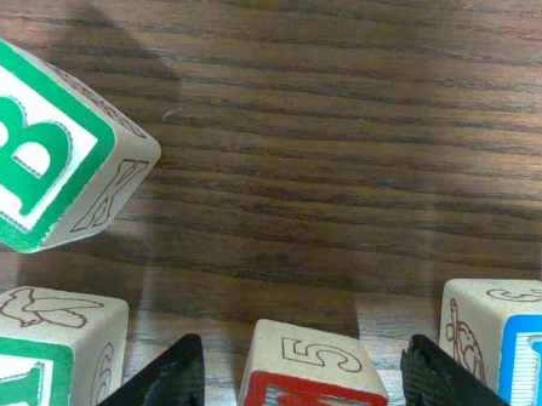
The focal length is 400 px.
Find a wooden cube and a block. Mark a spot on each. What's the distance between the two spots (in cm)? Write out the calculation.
Wooden cube: pixel (313, 393), depth ≈ 8.0 cm
Block: pixel (33, 156), depth ≈ 7.2 cm
Offset in the image plane ≈ 7.0 cm
Depth offset = 8.0 − 7.2 = 0.8 cm
Total distance = √(offset in the image plane² + depth offset²) = √(7.0² + 0.8²) = 7.0 cm
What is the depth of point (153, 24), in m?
0.100
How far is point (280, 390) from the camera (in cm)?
7.9
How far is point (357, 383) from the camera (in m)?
0.082
